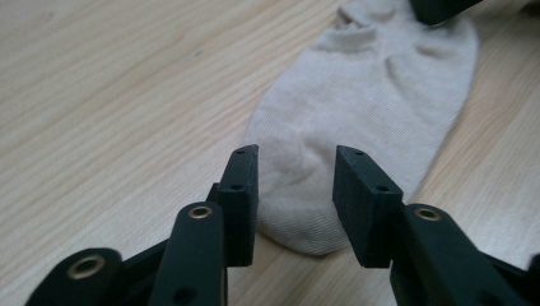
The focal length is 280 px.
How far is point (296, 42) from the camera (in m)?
0.171
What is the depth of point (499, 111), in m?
0.137
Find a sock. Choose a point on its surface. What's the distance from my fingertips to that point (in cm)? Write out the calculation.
Where the fingertips would meet: pixel (293, 171), depth ≈ 11.4 cm
Sock: pixel (368, 94), depth ≈ 13.0 cm
Ahead = object depth − fingertip depth = 13.0 − 11.4 = 1.6 cm
Right of the fingertips ≈ 3.7 cm
Down from the fingertips ≈ -3.5 cm
Distance = √(ahead² + right² + down²) = √(1.6² + 3.7² + (-3.5)²) = 5.3 cm
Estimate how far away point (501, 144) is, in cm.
12.7
